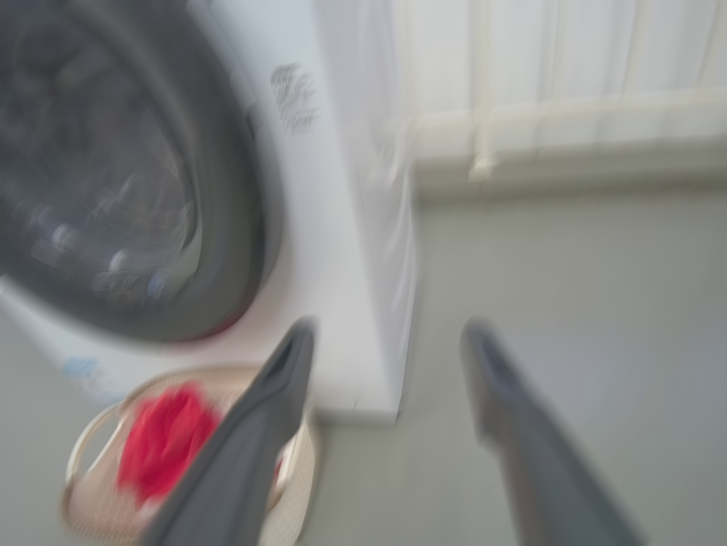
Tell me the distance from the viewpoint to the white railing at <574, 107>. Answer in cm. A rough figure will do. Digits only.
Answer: 95
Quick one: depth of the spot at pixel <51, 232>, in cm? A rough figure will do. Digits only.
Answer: 47
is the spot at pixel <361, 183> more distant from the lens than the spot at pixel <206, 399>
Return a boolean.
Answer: False
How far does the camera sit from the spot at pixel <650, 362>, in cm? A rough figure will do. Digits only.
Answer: 55
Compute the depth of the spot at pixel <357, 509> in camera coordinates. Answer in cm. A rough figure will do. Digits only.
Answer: 46
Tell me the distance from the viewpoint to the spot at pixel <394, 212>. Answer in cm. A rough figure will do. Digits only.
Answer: 54
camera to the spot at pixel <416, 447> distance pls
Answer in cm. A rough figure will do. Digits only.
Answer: 51
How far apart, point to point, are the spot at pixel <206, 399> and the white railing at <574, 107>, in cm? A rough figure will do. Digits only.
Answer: 109
